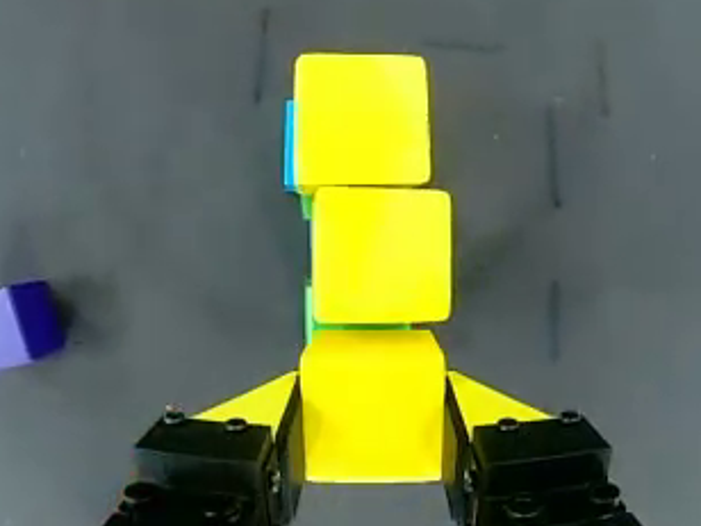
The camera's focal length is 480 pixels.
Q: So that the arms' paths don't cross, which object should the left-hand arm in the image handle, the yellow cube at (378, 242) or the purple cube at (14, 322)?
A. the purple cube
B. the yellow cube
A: A.
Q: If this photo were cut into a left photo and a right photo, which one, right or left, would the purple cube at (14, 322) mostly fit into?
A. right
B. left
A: B.
